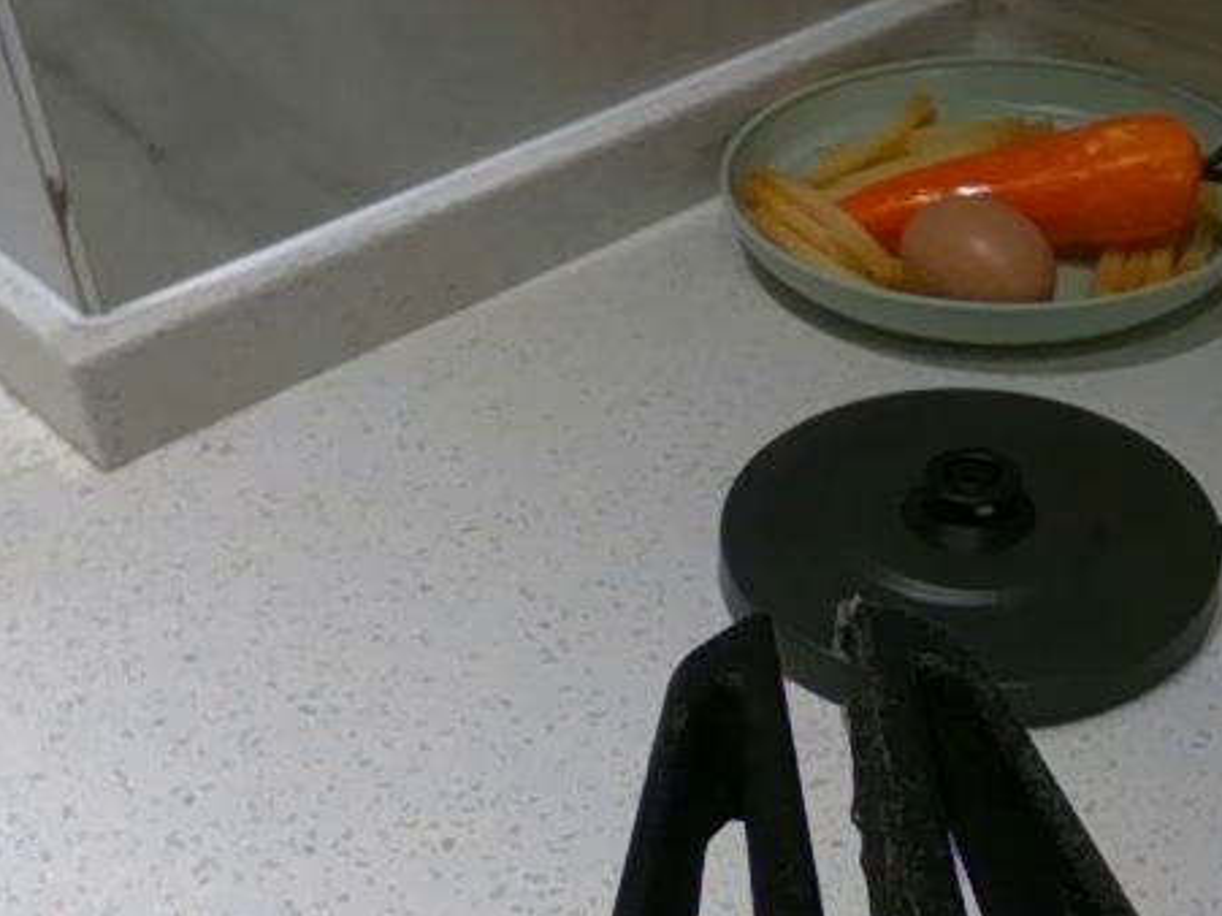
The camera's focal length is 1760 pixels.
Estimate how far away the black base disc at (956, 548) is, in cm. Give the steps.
True size ~ 13.7 cm
Edges: (722, 515), (1218, 585)
Apparent size = sqrt((1218 - 722)**2 + (585 - 515)**2) = 501 px
Distance from the camera = focal length * true size / apparent size = 1760 * 13.7 / 501 = 48.1 cm
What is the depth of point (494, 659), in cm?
48.1
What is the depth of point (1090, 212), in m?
0.583
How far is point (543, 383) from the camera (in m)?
0.581
